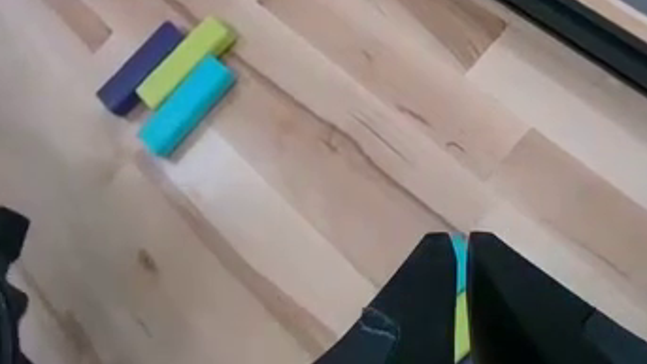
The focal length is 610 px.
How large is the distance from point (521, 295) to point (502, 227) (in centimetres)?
27.2

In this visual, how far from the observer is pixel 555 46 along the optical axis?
0.35m

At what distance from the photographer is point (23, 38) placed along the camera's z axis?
535mm

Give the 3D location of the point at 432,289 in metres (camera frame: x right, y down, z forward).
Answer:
(0.015, 0.014, 0.081)

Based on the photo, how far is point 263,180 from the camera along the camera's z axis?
0.41 m

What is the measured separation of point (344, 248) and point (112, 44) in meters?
0.26

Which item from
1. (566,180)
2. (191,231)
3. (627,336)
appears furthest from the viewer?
(191,231)

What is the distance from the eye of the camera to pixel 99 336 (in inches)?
16.73

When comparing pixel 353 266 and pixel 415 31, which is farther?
pixel 415 31

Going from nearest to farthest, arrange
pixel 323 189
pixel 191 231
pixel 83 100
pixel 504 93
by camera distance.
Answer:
1. pixel 504 93
2. pixel 323 189
3. pixel 191 231
4. pixel 83 100

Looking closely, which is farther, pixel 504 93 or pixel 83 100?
pixel 83 100

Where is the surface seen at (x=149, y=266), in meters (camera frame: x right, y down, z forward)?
(-0.111, 0.055, 0.425)

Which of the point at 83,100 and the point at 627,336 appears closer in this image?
the point at 627,336

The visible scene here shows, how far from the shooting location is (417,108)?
37.9 centimetres

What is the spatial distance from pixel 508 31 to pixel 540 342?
0.34m

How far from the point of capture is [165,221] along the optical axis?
1.411 feet

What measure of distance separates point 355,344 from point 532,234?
28.8 cm

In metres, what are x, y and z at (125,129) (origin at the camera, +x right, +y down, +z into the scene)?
(-0.140, -0.039, 0.466)

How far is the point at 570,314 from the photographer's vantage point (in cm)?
7.2

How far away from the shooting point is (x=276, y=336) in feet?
1.24

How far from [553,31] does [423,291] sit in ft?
1.06

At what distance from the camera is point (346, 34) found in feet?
1.36

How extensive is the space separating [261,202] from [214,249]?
43 millimetres
